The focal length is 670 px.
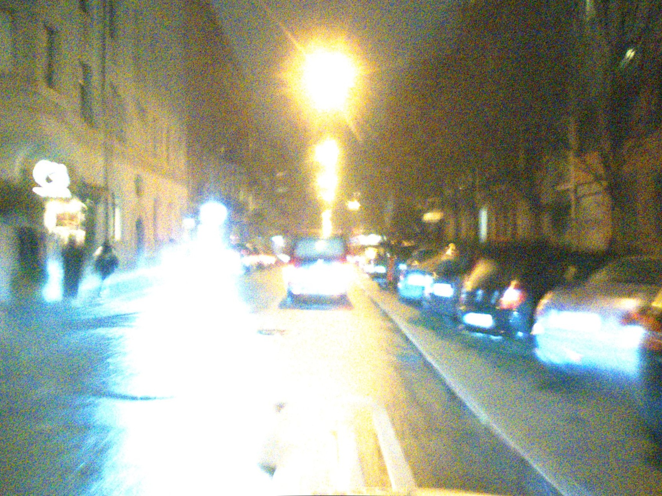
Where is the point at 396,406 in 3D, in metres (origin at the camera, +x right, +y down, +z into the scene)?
(0.69, 1.57, 6.98)

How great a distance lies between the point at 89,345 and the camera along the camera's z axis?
10.2 metres

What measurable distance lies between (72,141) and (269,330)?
1245 centimetres

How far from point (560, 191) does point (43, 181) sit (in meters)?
25.9

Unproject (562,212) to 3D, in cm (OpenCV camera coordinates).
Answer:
(1109, -164, 3209)

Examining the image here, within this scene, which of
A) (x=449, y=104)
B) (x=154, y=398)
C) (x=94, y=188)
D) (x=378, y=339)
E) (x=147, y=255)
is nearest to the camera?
(x=154, y=398)

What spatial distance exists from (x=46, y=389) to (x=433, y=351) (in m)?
5.68

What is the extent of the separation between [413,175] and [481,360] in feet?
82.2

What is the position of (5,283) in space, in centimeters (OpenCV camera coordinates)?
(-879, 91, 1804)

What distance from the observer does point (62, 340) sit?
10.7 metres

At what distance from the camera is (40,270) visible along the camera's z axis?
18.1 meters

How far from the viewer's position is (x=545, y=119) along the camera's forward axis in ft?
60.0

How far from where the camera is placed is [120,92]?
2673 centimetres

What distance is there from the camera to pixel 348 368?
8.89 m

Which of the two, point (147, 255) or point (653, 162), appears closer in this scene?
point (653, 162)

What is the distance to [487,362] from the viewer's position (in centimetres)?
940

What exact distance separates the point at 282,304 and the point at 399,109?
20.3 metres

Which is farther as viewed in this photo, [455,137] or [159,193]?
[159,193]

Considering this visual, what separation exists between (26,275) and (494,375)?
13788 mm

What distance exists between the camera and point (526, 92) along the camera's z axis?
18326 mm

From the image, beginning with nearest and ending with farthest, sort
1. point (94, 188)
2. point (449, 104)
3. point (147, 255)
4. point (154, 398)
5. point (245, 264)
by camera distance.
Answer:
point (154, 398)
point (94, 188)
point (449, 104)
point (147, 255)
point (245, 264)

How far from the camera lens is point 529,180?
2597cm

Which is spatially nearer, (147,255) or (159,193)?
(147,255)
